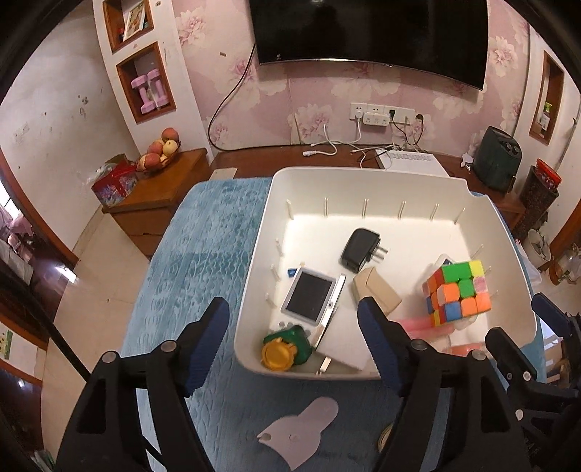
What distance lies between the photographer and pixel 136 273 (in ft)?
3.658

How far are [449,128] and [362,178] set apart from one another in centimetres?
105.6

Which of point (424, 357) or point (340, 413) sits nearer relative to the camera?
point (424, 357)

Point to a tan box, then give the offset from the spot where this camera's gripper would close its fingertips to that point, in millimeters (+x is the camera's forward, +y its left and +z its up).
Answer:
[376, 289], offset (102, -95, -17)

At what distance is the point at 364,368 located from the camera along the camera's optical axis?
0.618 feet

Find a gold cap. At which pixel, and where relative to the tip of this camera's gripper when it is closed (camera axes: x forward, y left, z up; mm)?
(287, 350), offset (47, 3, -59)

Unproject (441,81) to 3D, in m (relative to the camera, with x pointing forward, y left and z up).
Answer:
(0.655, -0.707, 0.756)

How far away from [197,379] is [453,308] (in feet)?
0.657

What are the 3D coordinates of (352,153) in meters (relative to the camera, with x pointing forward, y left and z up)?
(0.969, -0.292, 0.424)

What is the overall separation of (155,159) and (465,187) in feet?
3.452

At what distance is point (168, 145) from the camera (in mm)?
824

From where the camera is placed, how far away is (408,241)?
0.962 feet

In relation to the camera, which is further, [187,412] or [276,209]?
[276,209]

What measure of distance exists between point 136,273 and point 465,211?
1.495 meters

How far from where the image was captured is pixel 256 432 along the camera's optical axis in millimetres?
168

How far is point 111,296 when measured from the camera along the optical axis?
1022 millimetres

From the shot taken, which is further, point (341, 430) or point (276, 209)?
point (276, 209)

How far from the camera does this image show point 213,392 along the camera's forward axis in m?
0.197

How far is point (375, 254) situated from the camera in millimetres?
283

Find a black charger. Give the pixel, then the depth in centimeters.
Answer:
[358, 249], 26.9 centimeters

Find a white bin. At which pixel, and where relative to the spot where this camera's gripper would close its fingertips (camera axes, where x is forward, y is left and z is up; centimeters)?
(363, 178), offset (14.7, -9.7, 12.0)

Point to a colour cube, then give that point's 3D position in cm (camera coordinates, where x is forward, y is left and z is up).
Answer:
(458, 292), at (15.8, -15.2, -4.6)

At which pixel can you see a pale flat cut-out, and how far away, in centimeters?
(300, 432), 15.0 centimeters
